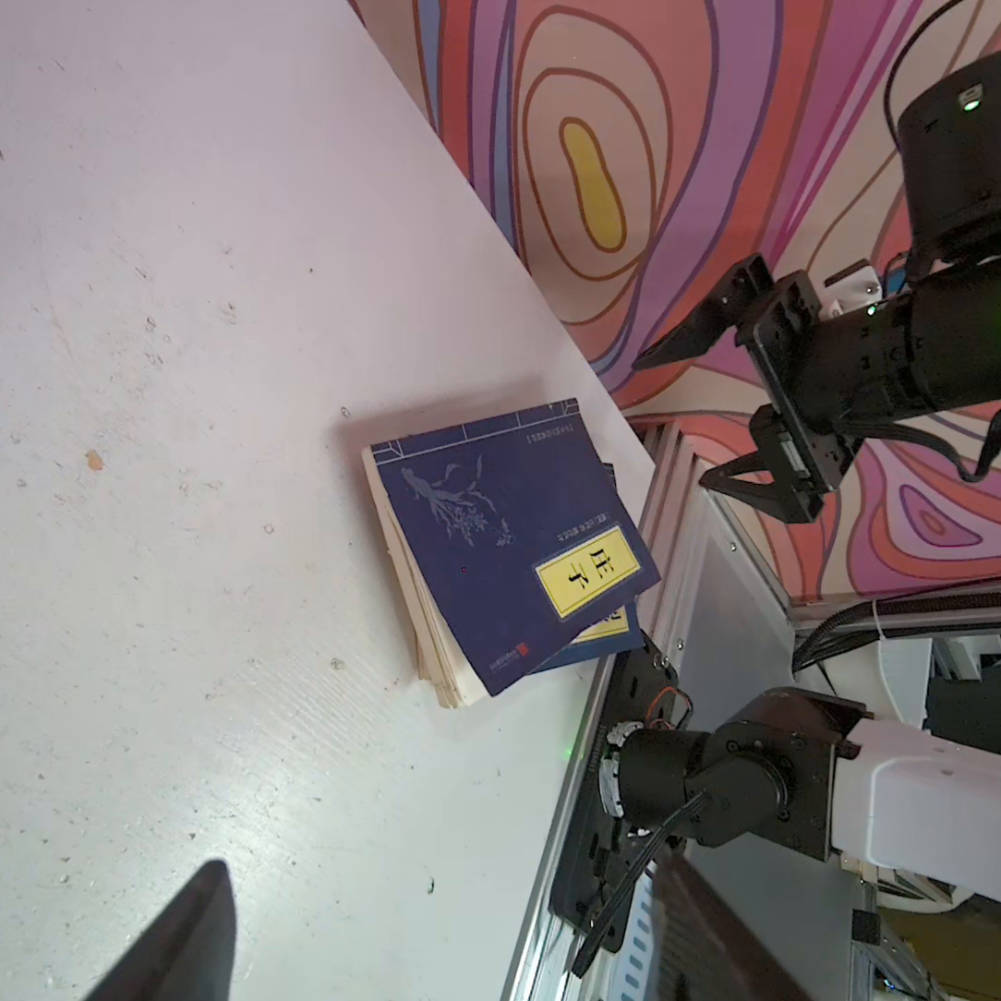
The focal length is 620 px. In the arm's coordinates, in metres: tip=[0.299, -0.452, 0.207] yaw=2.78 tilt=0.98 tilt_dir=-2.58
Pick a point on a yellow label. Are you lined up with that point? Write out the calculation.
Yellow label: at (580, 574)
Where the gripper would land if it went straight down: (101, 791)
Gap right in the picture ≈ 0.241 m
Gap up in the picture ≈ 0.102 m
Picture right, in the arm's axes = (cos(yaw), sin(yaw)) = (cos(2.78), sin(2.78)) = (-0.935, 0.354)
Picture up, in the arm's axes = (-sin(yaw), cos(yaw)) = (-0.354, -0.935)
Move = gap right × picture right + gap up × picture up = 0.241 × (-0.935, 0.354) + 0.102 × (-0.354, -0.935) = (-0.261, -0.010) m
New position = tip + move = (0.299, -0.452) + (-0.261, -0.010) = (0.038, -0.462) m
Distance to move = √((-0.261)² + (-0.010)²) = 0.261 m
Lined up (within 0.02 m)? 0.261 ≥ 0.02, so no
